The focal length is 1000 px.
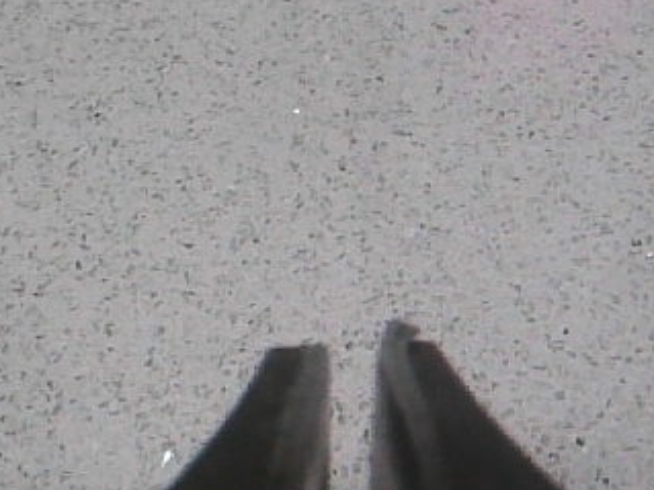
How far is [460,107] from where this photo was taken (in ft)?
1.10

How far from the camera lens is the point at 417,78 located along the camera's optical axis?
0.34m

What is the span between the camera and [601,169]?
1.046 feet

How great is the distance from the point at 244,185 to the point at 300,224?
24 mm

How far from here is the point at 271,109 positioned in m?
0.34

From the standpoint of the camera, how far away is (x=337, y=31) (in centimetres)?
35.6

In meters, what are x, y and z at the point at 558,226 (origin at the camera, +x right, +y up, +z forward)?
(0.072, 0.006, 0.309)

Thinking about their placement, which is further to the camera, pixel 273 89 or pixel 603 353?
pixel 273 89

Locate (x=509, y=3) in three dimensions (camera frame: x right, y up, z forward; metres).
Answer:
(0.066, 0.088, 0.359)

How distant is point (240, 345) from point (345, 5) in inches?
5.46

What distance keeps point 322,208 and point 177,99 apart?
6.8cm

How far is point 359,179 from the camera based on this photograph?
1.058ft

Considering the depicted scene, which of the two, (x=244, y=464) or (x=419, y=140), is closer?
(x=244, y=464)

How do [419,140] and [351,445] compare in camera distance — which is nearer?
[351,445]

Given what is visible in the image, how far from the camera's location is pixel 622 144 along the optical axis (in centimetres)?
32.4

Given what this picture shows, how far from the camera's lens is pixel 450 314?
29.6 cm

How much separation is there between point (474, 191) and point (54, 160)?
0.14 meters

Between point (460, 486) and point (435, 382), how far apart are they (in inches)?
0.90

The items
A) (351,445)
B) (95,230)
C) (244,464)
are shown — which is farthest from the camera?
(95,230)

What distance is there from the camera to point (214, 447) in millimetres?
94

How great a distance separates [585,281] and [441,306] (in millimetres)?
44

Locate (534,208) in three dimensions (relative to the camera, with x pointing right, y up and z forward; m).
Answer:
(0.065, 0.012, 0.313)

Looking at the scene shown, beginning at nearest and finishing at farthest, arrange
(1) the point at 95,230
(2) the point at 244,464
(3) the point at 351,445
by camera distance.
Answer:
(2) the point at 244,464, (3) the point at 351,445, (1) the point at 95,230
